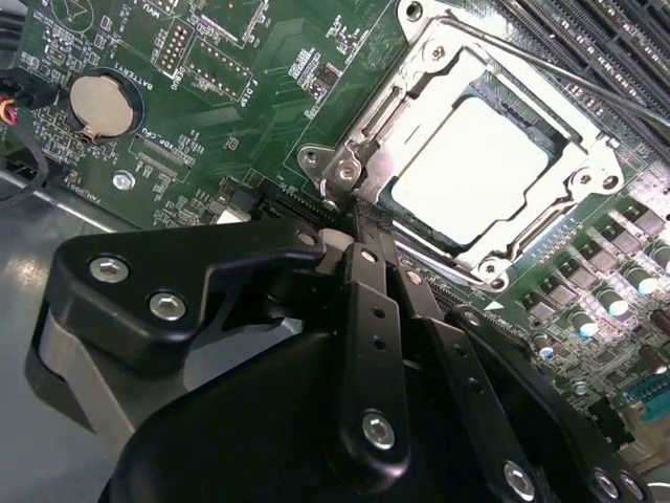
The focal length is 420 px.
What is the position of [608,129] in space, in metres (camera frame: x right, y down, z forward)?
(0.095, -0.041, 0.142)

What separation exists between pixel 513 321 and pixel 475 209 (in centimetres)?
6.7

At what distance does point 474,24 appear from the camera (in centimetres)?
12.6

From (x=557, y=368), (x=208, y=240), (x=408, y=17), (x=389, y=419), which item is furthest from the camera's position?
(x=557, y=368)

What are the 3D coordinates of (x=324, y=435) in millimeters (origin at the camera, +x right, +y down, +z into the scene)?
(-2, 30, 66)

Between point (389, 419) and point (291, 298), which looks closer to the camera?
point (389, 419)

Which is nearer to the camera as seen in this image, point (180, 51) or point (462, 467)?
point (462, 467)

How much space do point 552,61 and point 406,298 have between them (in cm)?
9.0

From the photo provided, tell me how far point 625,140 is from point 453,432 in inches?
5.04

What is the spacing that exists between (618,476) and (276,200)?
0.12 metres

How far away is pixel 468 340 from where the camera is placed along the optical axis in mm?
103

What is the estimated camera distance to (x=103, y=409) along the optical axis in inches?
2.62

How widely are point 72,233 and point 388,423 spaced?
139 mm

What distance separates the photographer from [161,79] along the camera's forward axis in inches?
5.37

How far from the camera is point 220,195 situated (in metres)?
0.16

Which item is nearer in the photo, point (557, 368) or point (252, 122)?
point (252, 122)

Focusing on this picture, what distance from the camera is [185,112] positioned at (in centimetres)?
14.2

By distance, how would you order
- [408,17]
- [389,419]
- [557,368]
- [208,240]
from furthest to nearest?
[557,368] → [408,17] → [208,240] → [389,419]

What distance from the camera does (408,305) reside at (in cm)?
11.3

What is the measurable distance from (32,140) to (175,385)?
10.9cm

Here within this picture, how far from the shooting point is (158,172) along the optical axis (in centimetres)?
15.3

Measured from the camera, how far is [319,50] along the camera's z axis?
13.2 centimetres

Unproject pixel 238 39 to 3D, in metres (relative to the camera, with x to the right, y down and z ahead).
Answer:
(-0.030, -0.066, 0.130)
